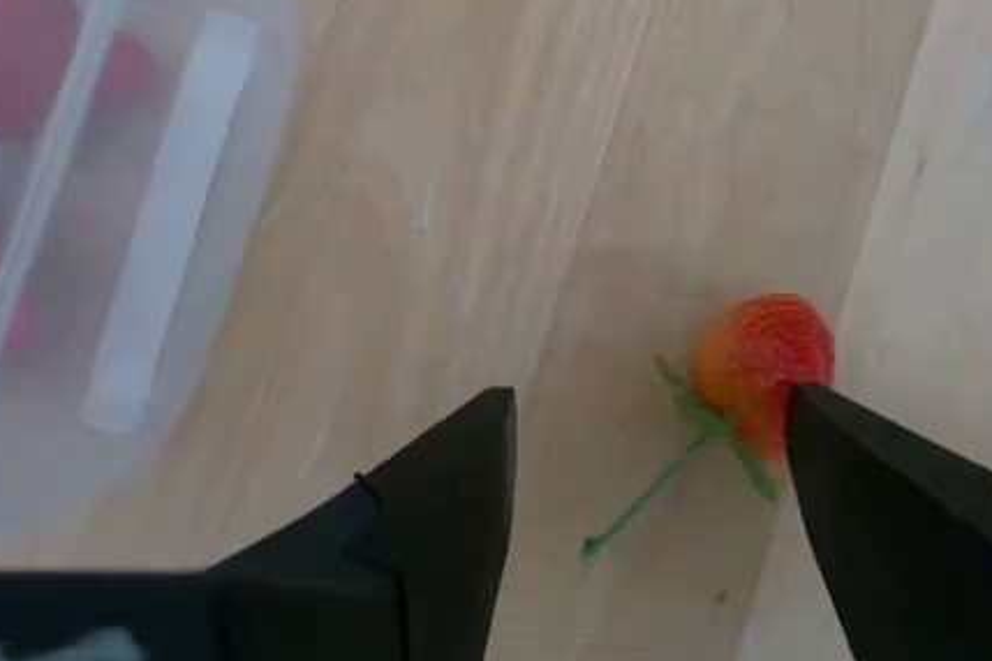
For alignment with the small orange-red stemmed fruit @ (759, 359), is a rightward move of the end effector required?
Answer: Yep
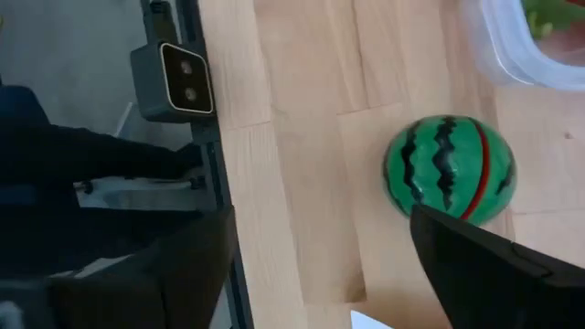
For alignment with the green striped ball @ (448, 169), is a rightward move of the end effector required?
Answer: Yep
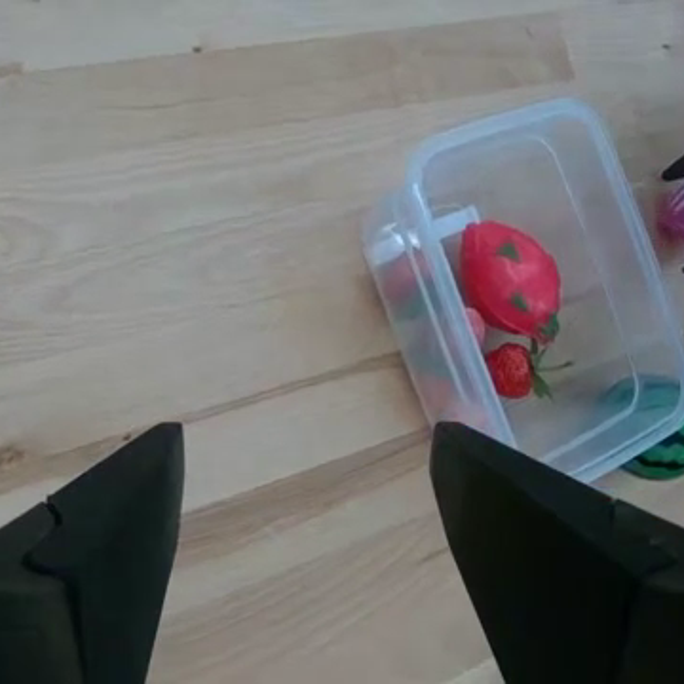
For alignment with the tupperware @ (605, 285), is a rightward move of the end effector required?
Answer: Yep
